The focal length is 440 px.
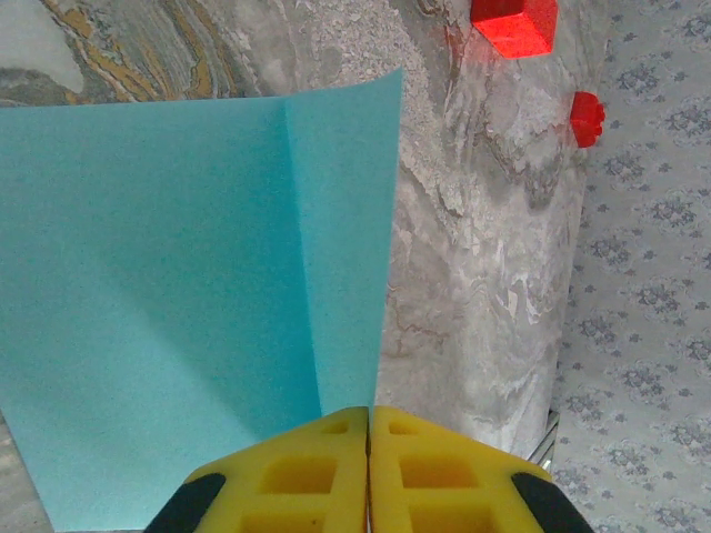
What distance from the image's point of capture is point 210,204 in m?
0.124

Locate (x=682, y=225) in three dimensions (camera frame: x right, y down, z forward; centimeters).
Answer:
(40.2, -5.2, 53.9)

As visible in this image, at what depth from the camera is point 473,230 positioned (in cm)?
28.9

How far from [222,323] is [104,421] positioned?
0.039 metres

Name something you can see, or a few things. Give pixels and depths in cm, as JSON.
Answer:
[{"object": "sheet", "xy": [190, 279], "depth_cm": 12.3}]

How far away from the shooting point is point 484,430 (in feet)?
1.229

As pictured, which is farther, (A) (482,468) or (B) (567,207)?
(B) (567,207)

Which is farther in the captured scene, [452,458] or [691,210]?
[691,210]

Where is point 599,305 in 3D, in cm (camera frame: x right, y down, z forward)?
(33.0, 5.4, 59.9)

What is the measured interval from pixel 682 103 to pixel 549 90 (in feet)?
0.948

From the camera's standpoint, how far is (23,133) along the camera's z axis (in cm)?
9.0

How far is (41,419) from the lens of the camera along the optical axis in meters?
0.102

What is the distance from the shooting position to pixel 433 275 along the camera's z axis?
25.3cm

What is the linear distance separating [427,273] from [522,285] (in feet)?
0.616

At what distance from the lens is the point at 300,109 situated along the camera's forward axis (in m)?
0.136

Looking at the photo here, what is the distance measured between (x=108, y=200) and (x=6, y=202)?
0.064 feet

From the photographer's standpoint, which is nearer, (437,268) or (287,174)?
(287,174)

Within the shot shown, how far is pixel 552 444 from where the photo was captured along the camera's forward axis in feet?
2.091
